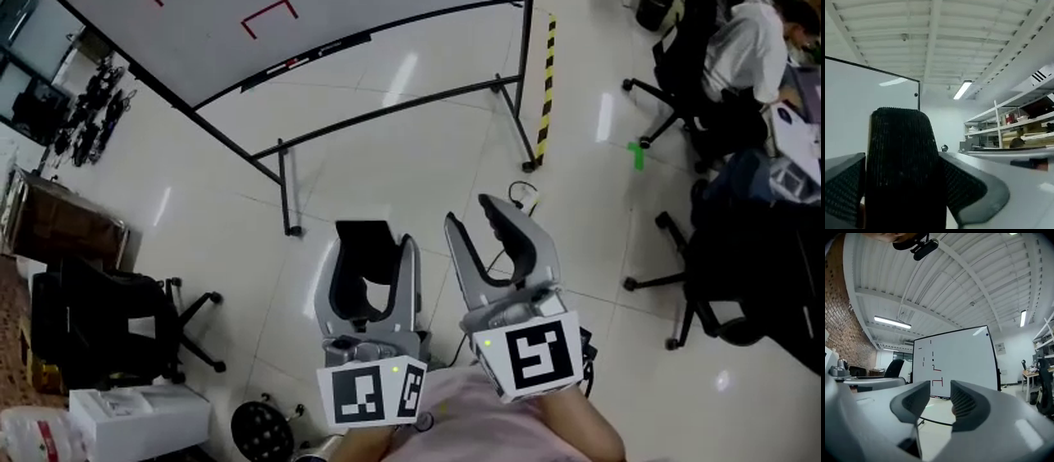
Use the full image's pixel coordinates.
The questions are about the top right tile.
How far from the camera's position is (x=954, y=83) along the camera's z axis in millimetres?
4034

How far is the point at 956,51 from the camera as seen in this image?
256.5 centimetres

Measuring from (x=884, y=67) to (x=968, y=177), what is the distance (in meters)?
3.433

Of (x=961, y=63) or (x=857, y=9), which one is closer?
(x=857, y=9)

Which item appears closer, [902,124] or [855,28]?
[902,124]

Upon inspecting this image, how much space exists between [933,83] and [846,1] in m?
3.089

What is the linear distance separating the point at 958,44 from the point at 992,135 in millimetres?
3266

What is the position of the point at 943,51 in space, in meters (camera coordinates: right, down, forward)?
(0.130, -1.315, 2.538)

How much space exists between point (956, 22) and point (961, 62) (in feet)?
4.090

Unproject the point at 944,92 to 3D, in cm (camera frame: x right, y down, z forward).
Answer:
(18.5, -78.6, 474.2)

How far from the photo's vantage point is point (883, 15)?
1.441 metres

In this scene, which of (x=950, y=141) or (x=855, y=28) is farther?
(x=950, y=141)

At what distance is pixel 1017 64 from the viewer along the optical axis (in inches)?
114.94

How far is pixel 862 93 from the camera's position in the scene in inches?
29.45

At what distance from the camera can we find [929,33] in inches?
76.12

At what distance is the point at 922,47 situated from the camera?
7.667ft

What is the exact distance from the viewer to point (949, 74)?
354.8 cm
